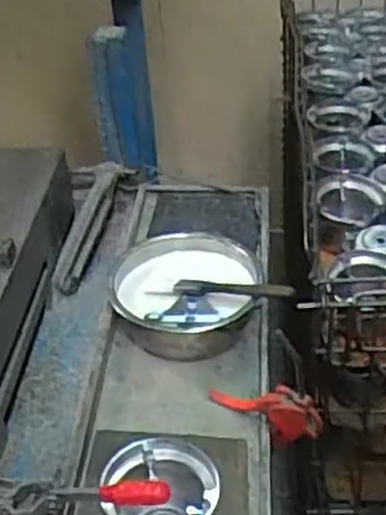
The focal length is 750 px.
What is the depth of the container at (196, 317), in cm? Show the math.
Edges: (109, 298), (260, 298)
Actual span: about 17.2 cm
Span in the image = 260 - 109 = 151 px
Distance = focal length * actual span / span in the image = 750 * 17.2 / 151 = 85.4 cm
